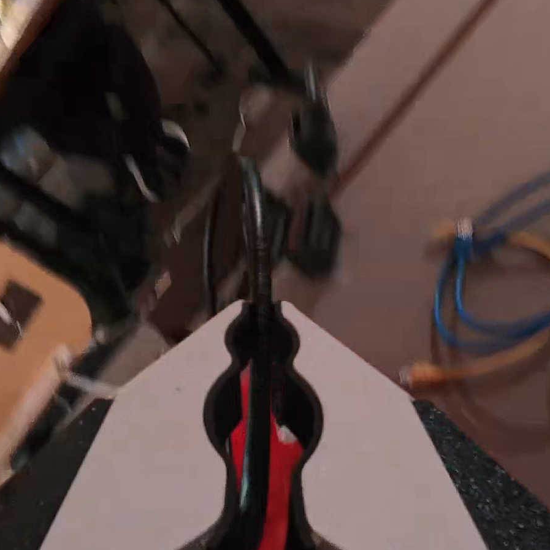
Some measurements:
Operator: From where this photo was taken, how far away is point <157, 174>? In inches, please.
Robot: I'd say 96.3 inches.
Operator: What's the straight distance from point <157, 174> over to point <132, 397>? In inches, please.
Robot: It's about 96.8 inches.
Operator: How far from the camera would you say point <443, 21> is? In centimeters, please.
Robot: About 69.3 centimeters.
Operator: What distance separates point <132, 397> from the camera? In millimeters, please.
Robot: It's about 92 millimeters away.
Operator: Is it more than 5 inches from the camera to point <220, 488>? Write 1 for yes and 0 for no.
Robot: 0
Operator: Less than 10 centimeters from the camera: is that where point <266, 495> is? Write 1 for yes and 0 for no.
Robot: 0
